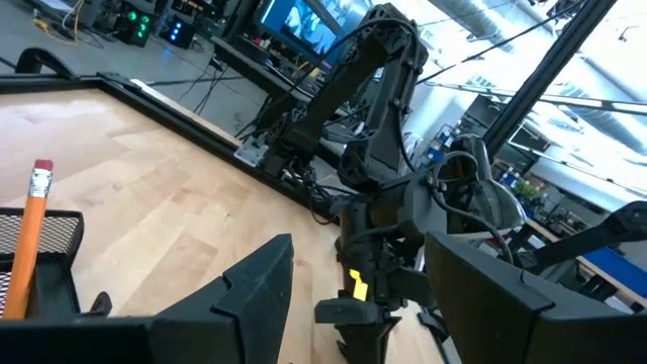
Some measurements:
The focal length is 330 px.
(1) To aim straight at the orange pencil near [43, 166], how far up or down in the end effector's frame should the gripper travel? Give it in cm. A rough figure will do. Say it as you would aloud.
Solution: One centimetre up.
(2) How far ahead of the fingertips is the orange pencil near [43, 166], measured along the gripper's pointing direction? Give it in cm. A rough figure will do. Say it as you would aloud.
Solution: Five centimetres.
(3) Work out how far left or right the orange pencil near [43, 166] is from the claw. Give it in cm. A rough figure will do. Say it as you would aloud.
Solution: Fifteen centimetres to the left.
